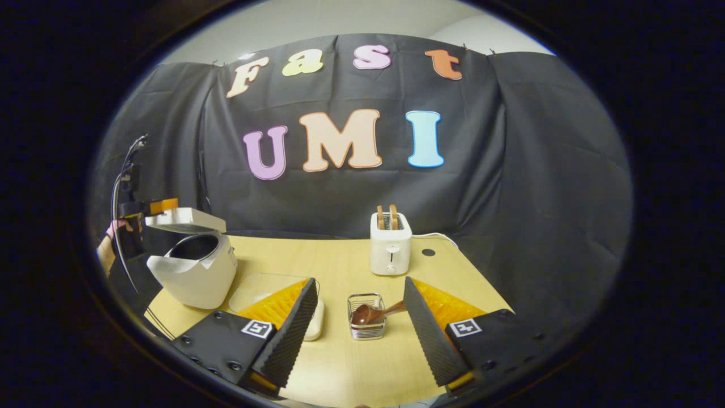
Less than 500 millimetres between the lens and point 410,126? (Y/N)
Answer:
N
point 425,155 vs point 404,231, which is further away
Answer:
point 425,155
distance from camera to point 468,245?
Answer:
approximately 805 millimetres
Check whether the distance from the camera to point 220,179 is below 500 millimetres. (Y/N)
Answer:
N
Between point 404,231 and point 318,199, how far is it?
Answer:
approximately 482 millimetres
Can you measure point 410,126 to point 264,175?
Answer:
approximately 755 millimetres
